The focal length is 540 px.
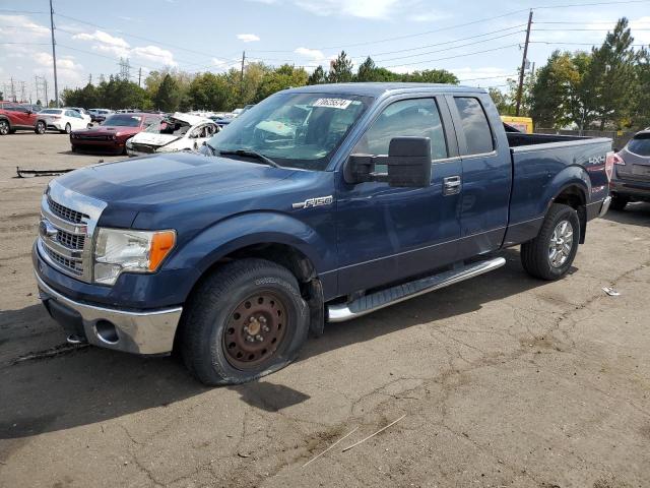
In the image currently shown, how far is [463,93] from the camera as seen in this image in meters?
4.80

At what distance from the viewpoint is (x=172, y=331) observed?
3100mm

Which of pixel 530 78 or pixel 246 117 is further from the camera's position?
pixel 530 78

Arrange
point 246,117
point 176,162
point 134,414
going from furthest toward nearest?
point 246,117, point 176,162, point 134,414

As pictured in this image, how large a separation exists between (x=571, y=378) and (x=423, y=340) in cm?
111

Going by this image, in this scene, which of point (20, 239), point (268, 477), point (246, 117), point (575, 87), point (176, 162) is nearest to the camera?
point (268, 477)

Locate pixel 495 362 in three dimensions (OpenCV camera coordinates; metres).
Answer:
(1.27, 0.88, 4.00)

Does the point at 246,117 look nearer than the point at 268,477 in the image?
No

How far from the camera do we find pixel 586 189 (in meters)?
5.91

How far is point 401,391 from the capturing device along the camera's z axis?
11.5 ft

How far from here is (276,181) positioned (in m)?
3.50

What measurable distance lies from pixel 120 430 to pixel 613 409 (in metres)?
3.01

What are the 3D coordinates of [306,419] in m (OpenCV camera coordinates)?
(-0.11, 1.03, 3.16)

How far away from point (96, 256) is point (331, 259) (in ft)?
4.91

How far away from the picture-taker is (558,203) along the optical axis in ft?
19.2

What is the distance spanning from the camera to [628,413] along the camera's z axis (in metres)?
3.38

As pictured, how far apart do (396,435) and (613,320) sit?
2.97 m

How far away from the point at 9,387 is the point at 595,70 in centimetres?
6725

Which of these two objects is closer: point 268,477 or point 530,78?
point 268,477

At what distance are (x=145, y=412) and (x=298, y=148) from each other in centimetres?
205

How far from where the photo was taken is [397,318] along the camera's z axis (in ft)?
15.6

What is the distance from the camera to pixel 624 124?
6197 cm

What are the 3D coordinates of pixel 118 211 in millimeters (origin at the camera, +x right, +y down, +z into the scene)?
(-1164, -180, 3023)
